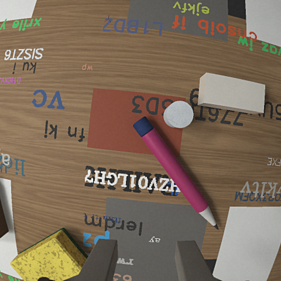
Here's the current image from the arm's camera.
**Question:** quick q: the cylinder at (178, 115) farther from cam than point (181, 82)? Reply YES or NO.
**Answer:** NO

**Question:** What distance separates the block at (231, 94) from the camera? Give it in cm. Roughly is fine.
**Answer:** about 19 cm

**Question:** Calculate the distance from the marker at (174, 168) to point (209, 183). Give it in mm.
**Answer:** about 49 mm

